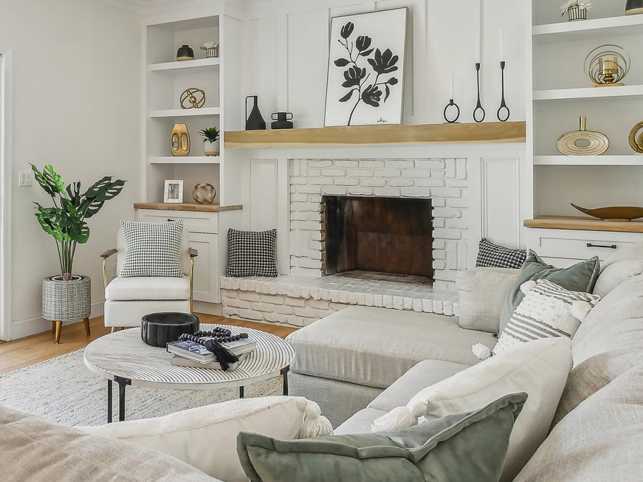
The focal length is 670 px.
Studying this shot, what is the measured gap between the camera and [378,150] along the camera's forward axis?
5.24 meters

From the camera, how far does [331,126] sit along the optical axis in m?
5.12

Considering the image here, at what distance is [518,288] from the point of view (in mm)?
2896

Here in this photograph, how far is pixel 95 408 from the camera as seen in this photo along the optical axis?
317 centimetres

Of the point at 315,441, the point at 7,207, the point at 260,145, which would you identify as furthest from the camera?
the point at 260,145

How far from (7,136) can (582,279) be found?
3.55m

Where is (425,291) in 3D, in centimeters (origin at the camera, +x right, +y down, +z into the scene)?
(72, 36, 509)

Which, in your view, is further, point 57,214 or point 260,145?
point 260,145

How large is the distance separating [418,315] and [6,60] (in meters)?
3.12

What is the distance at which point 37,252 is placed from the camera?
182 inches

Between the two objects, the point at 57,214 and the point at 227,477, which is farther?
the point at 57,214

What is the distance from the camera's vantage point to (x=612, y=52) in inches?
180

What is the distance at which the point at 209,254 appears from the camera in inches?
210

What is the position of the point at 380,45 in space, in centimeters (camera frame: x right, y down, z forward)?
(41, -145, 502)

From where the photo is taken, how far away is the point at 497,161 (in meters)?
4.93

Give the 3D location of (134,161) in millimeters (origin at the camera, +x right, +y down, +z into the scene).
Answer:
(-1609, -686, 5539)

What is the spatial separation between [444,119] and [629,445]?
4238 mm

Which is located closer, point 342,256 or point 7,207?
point 7,207

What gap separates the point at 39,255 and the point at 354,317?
259 cm

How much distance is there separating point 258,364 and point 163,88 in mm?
3796

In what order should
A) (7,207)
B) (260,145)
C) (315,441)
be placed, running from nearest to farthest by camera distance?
(315,441), (7,207), (260,145)

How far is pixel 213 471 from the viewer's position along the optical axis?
92 cm

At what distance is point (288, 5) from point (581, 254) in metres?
2.84
